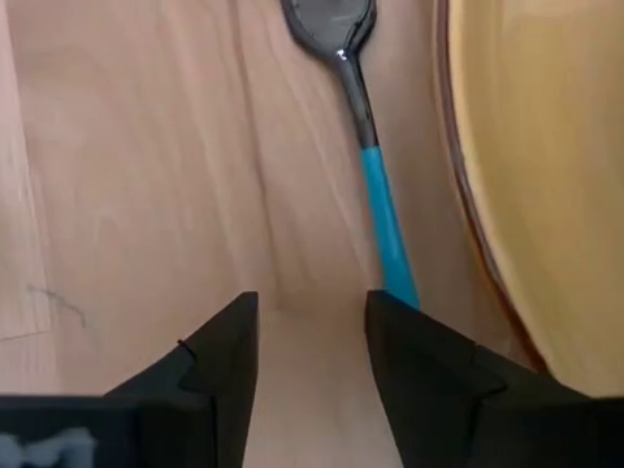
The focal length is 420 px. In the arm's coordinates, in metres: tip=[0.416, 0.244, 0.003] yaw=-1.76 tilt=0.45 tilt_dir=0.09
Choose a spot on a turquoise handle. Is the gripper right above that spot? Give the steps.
Turquoise handle: at (401, 286)
Going straight down, the gripper lands at: (313, 305)
Gap right in the image ≈ 0.023 m
Gap up in the image ≈ 0.005 m
Image right, in the arm's axes = (cos(yaw), sin(yaw)) = (cos(-1.76), sin(-1.76)) = (-0.188, -0.982)
Image up, in the arm's axes = (-sin(yaw), cos(yaw)) = (0.982, -0.188)
Move = gap right · image right + gap up · image up = 0.023 · (-0.188, -0.982) + 0.005 · (0.982, -0.188) = (0.001, -0.024) m
Target = tip + move = (0.416, 0.244) + (0.001, -0.024) = (0.417, 0.220) m
Distance to move = √(0.001² + (-0.024)²) = 0.024 m
Lined up (within 0.02 m)? 0.024 ≥ 0.02, so no
